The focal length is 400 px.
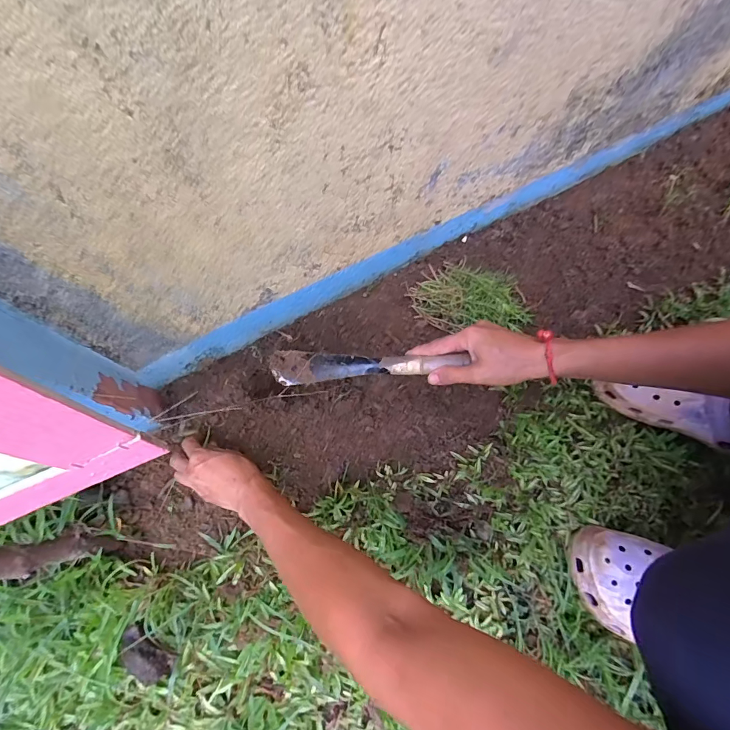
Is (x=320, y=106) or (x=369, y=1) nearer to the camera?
(x=369, y=1)

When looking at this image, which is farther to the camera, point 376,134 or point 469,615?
point 469,615

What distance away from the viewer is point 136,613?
47.0 cm

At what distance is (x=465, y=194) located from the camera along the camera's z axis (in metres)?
0.542

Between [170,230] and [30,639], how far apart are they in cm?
48.0

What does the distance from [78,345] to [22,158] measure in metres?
0.215

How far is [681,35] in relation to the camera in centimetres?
48.8

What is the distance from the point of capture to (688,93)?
2.023 feet

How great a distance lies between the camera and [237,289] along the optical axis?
1.575 feet

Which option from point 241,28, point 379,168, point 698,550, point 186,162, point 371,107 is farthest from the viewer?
point 379,168

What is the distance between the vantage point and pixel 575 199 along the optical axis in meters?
0.677

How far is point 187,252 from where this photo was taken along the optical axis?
39.1cm

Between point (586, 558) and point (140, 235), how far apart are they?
0.571 meters

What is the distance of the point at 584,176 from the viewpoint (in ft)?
2.224

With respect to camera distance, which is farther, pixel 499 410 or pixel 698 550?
pixel 499 410

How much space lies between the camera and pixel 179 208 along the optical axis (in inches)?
13.54

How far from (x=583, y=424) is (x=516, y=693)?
41.1 centimetres

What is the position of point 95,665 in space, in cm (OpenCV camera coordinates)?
(-30.4, 33.9, 45.1)

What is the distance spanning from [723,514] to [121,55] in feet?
2.384

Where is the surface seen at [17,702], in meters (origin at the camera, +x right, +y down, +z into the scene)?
(-0.387, 0.376, 0.445)

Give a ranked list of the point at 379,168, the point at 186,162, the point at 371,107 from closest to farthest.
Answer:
the point at 186,162
the point at 371,107
the point at 379,168

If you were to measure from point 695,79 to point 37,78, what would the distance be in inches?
31.82

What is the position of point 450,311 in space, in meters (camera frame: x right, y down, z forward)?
(0.123, -0.077, 0.576)
